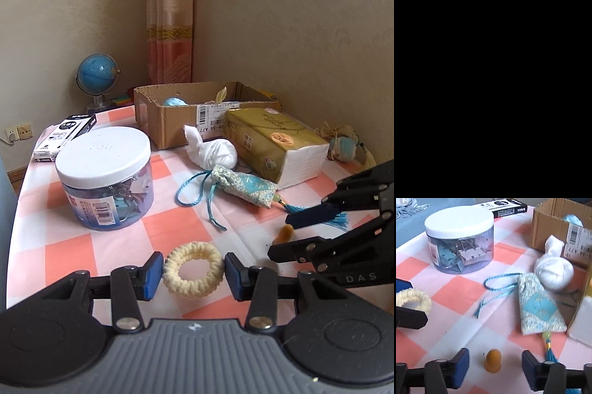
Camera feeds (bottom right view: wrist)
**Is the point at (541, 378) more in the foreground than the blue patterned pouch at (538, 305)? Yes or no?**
yes

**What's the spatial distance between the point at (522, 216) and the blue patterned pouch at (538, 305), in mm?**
318 mm

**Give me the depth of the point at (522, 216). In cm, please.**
43.2 cm

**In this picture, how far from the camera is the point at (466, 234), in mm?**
222 mm

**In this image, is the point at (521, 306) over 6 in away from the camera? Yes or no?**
yes

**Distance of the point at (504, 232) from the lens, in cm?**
36.0 cm

